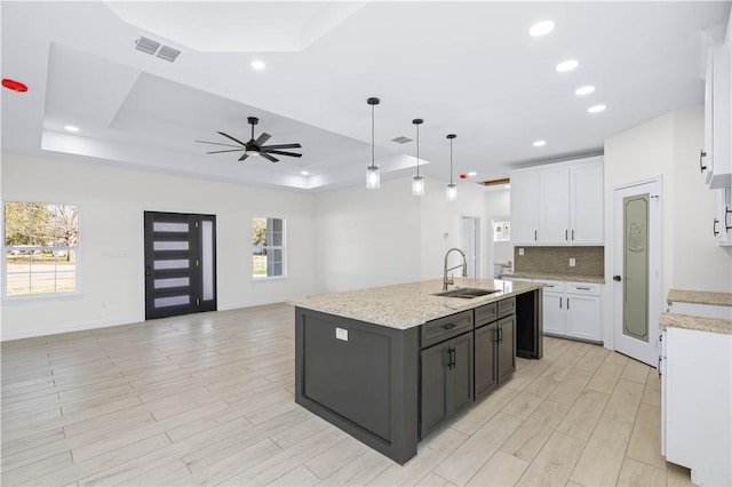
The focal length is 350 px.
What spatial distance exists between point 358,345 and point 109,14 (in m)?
2.53

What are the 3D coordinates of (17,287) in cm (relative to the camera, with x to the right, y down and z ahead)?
(-521, 66, 520)

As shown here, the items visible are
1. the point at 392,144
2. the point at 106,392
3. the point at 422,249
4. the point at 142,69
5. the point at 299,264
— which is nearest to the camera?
the point at 142,69

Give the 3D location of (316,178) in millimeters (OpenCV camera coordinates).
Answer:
(-1141, -1481, 7980)

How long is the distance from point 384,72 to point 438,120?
1.25 metres

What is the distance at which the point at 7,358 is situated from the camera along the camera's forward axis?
4.24 metres

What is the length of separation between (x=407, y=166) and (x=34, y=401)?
5411 mm

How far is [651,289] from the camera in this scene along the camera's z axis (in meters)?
3.81

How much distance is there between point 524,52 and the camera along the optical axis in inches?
96.3

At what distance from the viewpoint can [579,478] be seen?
1999 mm

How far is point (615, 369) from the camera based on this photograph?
372 centimetres

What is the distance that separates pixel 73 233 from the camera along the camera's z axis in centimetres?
565

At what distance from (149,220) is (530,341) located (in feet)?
21.4

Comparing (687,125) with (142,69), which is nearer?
(142,69)

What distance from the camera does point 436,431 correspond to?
2506 millimetres

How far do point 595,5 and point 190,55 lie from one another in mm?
2594

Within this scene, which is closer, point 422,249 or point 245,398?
point 245,398

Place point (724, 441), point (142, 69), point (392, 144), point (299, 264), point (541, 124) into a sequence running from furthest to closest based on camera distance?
1. point (299, 264)
2. point (392, 144)
3. point (541, 124)
4. point (142, 69)
5. point (724, 441)

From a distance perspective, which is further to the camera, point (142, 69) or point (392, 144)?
point (392, 144)

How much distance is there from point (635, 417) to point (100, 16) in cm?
457

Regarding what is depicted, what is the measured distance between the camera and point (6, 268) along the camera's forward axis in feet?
16.8

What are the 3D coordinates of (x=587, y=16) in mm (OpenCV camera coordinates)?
(1314, -1348, 2066)

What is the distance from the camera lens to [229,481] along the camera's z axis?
2000 millimetres
